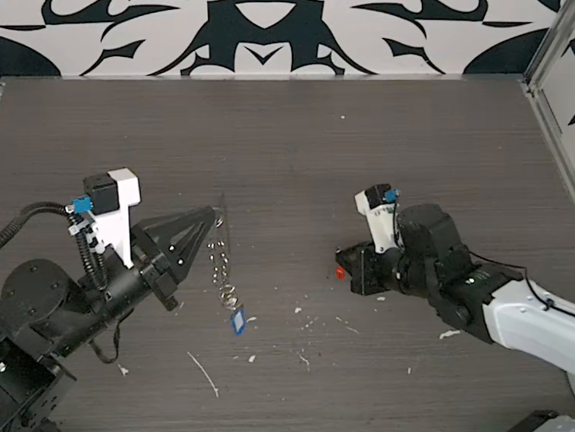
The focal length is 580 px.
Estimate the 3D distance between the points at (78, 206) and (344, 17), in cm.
78.6
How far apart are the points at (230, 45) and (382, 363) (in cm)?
67.8
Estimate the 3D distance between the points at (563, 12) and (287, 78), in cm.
56.3
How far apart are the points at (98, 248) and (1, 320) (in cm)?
10.8
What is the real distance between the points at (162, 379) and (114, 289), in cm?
35.0
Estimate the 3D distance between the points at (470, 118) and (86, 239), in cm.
92.1
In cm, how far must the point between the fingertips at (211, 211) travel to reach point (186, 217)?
3.3
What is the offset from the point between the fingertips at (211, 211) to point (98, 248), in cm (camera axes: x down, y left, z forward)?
2.7, 10.6, -7.0
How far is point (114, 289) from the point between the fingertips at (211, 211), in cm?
13.1
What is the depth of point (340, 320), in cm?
89.9
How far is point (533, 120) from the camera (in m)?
1.20
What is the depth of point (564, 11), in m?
1.13
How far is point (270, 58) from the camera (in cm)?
123.7
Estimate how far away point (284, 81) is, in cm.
126.3
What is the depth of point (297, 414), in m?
0.81
